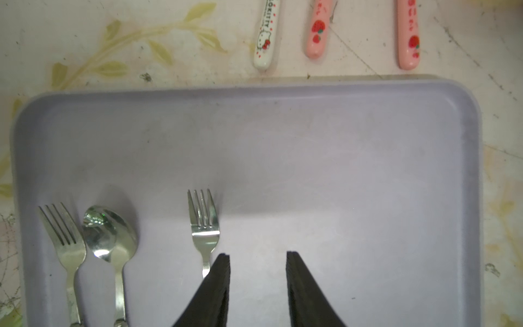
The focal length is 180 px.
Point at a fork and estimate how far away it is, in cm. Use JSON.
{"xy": [204, 223], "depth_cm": 15.8}
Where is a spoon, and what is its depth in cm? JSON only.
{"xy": [109, 235], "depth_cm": 14.2}
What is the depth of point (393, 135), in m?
0.164
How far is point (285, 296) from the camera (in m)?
0.163
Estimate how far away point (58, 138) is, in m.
0.153
